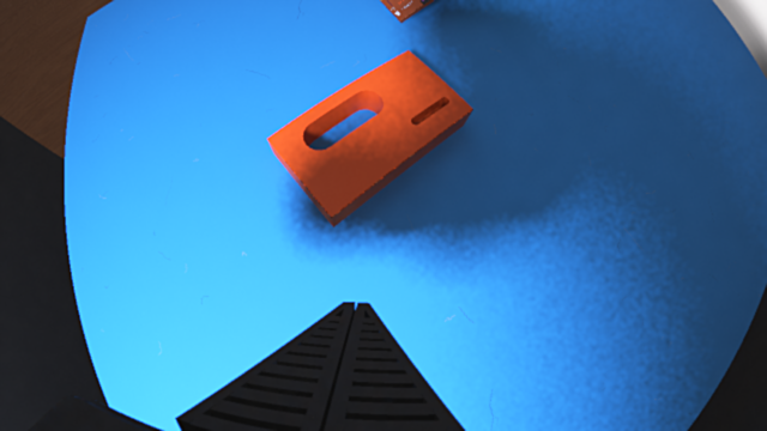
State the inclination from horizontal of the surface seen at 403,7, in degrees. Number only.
31
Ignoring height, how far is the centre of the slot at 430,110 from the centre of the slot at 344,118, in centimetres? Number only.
5.5
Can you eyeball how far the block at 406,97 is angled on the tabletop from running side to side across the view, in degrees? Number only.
41
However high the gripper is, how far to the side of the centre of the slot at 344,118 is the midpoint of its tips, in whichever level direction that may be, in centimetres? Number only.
11.1
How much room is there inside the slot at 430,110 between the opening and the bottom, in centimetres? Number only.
1.1
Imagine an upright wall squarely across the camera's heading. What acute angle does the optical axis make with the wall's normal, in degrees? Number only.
74
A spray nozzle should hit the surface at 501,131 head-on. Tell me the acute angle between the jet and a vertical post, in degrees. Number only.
0
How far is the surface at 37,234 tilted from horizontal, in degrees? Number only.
90
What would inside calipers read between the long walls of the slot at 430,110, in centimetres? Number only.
0.6
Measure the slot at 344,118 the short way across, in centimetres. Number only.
2.1
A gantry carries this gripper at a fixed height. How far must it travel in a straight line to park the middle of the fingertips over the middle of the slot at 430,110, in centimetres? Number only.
12.8
